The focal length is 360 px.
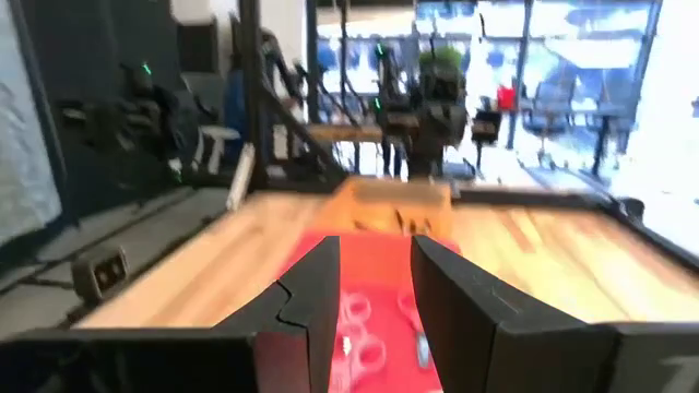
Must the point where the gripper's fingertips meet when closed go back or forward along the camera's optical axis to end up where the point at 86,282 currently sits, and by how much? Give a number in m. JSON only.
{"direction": "forward", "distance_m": 0.276}

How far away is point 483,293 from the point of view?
0.227ft

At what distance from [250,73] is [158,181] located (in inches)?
14.63

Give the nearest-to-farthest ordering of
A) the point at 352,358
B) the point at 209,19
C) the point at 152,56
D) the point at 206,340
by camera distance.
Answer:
the point at 206,340, the point at 352,358, the point at 152,56, the point at 209,19

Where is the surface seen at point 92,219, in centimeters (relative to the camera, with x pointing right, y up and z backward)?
(-211.7, -21.0, -291.6)

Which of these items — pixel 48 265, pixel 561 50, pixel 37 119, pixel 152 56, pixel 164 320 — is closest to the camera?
pixel 164 320

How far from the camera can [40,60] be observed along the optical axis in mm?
2413

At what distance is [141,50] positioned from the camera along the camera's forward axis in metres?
2.976

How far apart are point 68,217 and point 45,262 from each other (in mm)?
582

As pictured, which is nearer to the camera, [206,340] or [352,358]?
[206,340]

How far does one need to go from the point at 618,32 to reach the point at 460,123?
4883 mm

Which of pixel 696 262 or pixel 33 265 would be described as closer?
pixel 696 262

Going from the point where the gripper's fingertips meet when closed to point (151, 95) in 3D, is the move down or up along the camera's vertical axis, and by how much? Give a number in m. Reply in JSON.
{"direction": "up", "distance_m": 0.234}

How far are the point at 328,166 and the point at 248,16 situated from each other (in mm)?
337

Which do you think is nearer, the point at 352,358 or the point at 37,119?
the point at 352,358

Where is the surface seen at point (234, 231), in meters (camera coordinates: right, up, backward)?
(-0.193, -0.063, -0.603)

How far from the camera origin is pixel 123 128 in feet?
2.214

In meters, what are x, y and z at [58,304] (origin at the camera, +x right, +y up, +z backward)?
(-1.485, -0.562, -1.804)

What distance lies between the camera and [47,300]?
6.016ft

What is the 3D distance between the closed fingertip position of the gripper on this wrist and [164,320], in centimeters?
35.9

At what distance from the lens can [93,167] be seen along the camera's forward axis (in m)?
2.987

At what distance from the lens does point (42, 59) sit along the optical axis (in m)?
2.419

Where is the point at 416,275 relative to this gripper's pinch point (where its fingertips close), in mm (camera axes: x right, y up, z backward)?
(9, -4, 10)

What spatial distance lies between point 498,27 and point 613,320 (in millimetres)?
4740

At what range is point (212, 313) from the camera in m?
0.391

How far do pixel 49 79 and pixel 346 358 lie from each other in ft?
10.298

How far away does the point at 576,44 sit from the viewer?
4160mm
